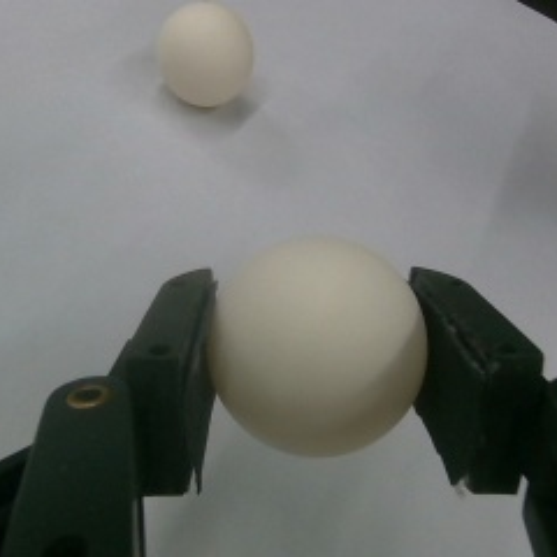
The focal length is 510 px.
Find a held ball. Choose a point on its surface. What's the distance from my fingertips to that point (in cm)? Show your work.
Where the fingertips would meet: pixel (305, 312), depth: about 11.4 cm
Held ball: pixel (316, 342), depth: about 7.0 cm
Ahead = object depth - fingertip depth = 7.0 - 11.4 = -4.4 cm
Right of the fingertips: about -0.2 cm
Down from the fingertips: about 0.1 cm
Distance = sqrt(ahead^2 + right^2 + down^2) = sqrt((-4.4)^2 + (-0.2)^2 + 0.1^2) = 4.4 cm
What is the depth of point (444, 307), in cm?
7.6
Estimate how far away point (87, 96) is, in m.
0.207
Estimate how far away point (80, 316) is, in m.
0.157
